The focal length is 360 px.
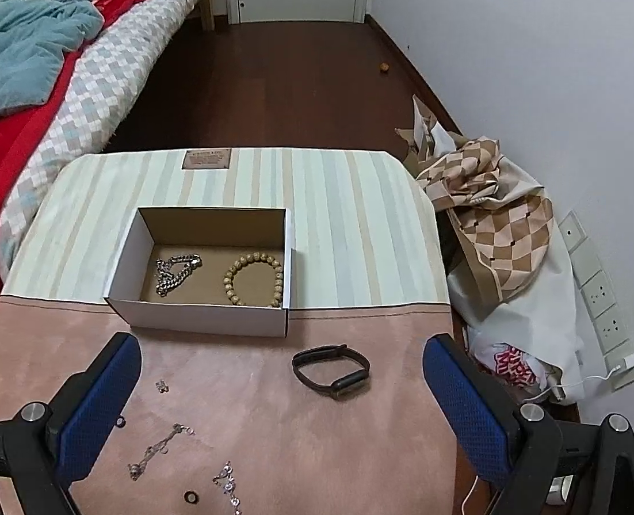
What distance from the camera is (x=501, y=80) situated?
3.061ft

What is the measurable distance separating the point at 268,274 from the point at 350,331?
0.383ft

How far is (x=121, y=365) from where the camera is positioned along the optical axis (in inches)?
3.52

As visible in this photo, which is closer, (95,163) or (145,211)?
(145,211)

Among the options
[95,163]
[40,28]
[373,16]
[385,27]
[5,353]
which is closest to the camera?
[5,353]

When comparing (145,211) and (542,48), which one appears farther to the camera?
(542,48)

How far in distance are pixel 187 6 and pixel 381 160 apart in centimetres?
124.4

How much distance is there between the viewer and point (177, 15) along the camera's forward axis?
1.049 meters

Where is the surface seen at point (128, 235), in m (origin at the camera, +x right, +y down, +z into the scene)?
(-0.205, -0.022, 0.348)

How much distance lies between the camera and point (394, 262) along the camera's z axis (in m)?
0.443

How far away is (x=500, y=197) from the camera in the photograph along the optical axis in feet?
2.616

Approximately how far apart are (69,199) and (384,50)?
6.453ft

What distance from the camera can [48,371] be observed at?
0.314 m

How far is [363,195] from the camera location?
500 millimetres

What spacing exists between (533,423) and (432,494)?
0.307 m

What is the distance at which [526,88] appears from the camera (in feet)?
2.707

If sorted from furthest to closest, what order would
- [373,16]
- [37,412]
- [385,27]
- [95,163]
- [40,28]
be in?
[373,16] → [385,27] → [40,28] → [95,163] → [37,412]

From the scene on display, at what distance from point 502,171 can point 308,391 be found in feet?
2.675

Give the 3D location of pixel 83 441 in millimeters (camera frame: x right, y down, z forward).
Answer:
(-55, 46, 64)

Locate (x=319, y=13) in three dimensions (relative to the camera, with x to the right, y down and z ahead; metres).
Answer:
(0.054, -1.681, 2.042)

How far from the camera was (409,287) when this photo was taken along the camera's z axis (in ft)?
1.390

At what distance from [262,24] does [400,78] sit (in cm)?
109.0

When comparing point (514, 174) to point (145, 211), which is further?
point (514, 174)
